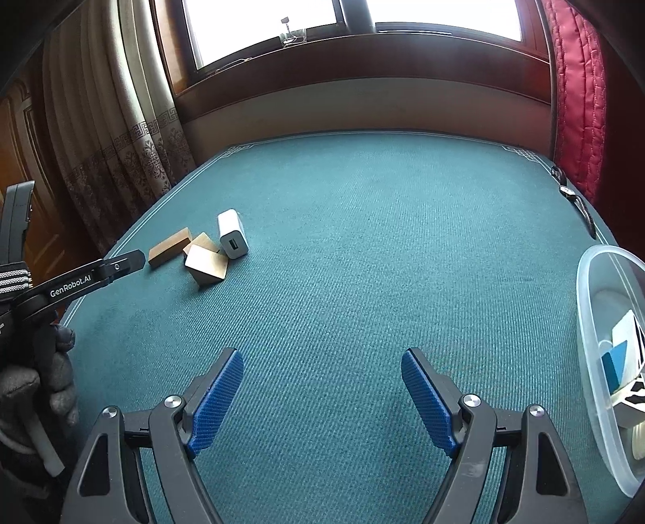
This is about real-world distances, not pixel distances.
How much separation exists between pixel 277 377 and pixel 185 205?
343 millimetres

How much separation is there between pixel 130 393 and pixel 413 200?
324 mm

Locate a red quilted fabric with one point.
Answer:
[576,100]

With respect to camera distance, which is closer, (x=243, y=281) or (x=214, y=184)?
(x=243, y=281)

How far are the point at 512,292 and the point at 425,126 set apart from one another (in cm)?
46.7

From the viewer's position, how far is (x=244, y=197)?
12.37 inches

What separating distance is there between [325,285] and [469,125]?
51.7 cm

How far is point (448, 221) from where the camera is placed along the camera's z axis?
0.21 m

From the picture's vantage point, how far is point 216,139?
61.9 cm

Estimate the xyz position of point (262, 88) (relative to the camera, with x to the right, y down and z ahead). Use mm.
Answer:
(-158, -500, 475)

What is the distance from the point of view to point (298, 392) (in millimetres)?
134

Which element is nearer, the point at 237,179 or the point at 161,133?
the point at 237,179

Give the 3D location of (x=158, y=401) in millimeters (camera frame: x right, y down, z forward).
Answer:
(-121, 87, 137)

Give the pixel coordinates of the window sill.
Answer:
[363, 60]

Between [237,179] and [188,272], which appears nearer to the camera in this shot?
[188,272]

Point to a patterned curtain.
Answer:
[120, 120]

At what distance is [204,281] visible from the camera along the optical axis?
0.20 m

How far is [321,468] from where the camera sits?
0.335 ft

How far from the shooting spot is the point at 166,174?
0.64 metres

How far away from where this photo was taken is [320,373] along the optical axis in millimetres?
140

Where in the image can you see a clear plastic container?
(593, 322)
